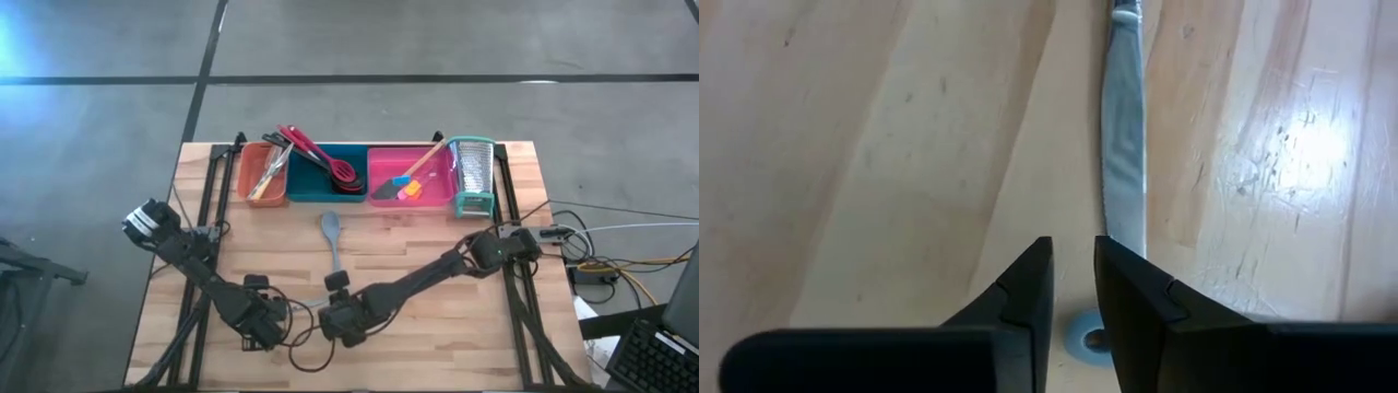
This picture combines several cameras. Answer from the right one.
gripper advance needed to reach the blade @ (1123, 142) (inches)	1.6
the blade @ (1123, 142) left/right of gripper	right
